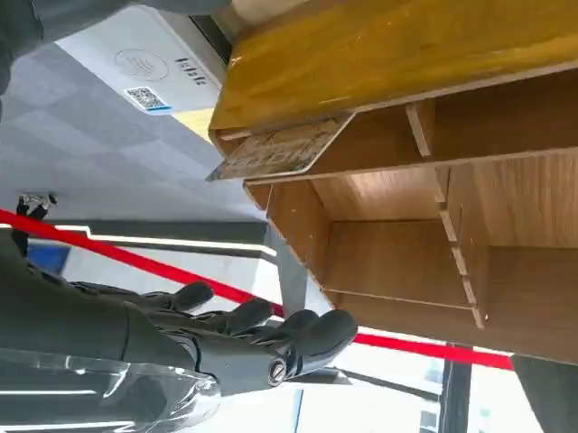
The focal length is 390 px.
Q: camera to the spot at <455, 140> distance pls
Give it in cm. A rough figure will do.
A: 16 cm
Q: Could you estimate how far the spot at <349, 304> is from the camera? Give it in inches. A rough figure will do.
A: 11 in
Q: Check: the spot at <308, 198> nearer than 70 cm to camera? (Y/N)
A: Y
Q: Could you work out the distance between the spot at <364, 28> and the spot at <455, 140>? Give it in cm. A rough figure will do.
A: 6 cm
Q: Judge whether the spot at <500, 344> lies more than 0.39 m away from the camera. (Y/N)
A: N
